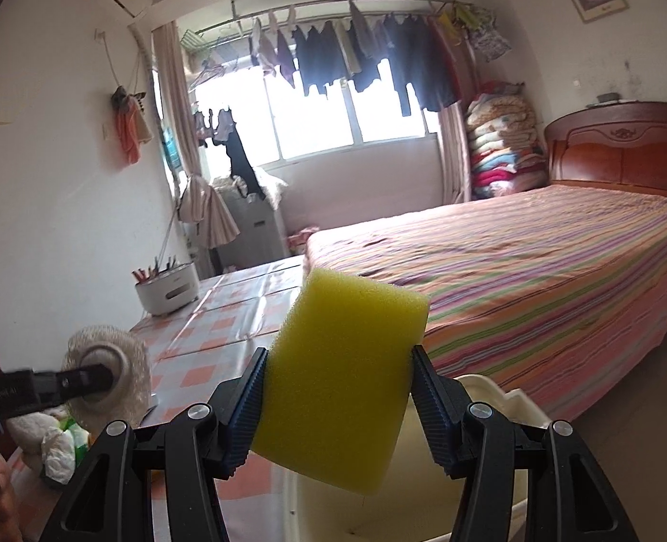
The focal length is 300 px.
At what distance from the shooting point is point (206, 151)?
1.973 m

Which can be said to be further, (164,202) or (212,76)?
(212,76)

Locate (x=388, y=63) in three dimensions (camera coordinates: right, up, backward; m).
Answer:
(0.484, 1.867, -2.138)

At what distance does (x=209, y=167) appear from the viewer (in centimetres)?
199.3

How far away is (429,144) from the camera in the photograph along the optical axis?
110.27 inches

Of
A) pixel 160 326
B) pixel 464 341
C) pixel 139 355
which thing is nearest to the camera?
pixel 139 355

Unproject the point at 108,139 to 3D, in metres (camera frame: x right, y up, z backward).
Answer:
(-1.055, 0.628, -0.978)

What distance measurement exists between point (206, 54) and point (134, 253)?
6.051 feet

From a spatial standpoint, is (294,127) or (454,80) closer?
(454,80)

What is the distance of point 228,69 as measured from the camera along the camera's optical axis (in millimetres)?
2057

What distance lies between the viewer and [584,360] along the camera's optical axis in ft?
1.382

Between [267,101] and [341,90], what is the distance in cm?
75.4

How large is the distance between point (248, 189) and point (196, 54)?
4.550 feet

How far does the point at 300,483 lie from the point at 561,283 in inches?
20.67

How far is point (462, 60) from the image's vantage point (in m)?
2.418

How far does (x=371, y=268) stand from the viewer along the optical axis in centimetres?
76.6

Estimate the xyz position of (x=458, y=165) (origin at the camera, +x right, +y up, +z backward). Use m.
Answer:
(1.248, 1.077, -2.648)

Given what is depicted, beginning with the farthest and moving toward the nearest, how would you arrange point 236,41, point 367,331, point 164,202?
1. point 236,41
2. point 164,202
3. point 367,331

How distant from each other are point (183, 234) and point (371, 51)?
6.389 ft

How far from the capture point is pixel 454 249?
0.745 m

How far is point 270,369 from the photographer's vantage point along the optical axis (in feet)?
0.357

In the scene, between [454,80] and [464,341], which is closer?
[464,341]

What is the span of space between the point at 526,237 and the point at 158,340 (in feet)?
3.358
